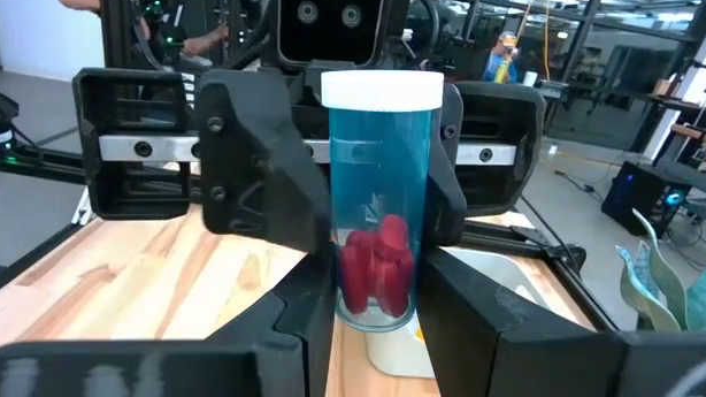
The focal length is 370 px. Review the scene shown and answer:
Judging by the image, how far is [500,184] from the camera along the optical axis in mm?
178

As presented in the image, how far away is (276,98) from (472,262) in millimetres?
422

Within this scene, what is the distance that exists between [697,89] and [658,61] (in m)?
0.94

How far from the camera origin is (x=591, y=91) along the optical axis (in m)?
4.48

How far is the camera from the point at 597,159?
14.640ft

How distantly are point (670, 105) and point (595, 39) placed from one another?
49.57 inches

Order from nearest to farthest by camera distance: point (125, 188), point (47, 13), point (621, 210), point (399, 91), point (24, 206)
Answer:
point (399, 91)
point (125, 188)
point (24, 206)
point (621, 210)
point (47, 13)

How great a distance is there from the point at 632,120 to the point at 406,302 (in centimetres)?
561.1

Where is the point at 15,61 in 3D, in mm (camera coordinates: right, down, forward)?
(-3746, -1518, 4018)

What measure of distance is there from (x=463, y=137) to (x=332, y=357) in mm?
306

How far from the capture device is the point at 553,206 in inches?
130.70

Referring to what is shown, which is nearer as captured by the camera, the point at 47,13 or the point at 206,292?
the point at 206,292

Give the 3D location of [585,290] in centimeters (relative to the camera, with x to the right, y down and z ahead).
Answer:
(35.2, 13.9, 57.1)

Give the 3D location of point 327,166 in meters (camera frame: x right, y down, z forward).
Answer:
(-0.010, -0.013, 0.150)

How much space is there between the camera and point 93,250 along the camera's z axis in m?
0.48

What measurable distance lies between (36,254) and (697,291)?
70.1cm

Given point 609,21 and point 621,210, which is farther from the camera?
point 609,21

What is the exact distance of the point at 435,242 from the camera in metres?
0.09

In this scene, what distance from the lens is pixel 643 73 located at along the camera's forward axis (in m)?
4.29

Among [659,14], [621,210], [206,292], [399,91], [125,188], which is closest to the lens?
[399,91]

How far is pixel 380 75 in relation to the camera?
0.08 meters

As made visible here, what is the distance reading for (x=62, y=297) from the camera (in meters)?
0.40

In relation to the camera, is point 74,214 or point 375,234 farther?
point 74,214
